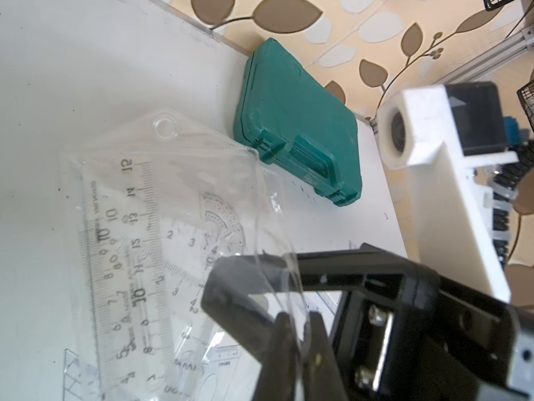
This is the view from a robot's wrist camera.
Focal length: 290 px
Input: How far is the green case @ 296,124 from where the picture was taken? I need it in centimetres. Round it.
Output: I'd say 42 centimetres.
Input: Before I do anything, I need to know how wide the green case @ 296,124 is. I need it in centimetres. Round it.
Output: Approximately 25 centimetres.
